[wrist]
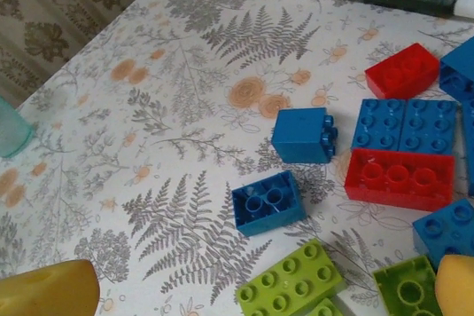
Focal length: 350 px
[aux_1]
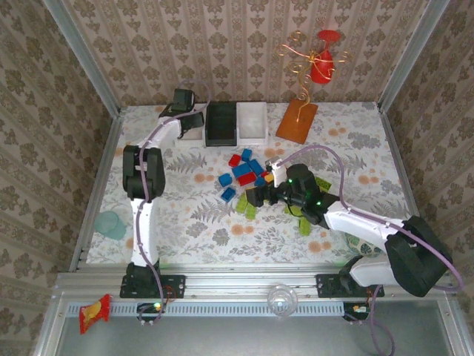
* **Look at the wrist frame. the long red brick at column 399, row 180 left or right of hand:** Right
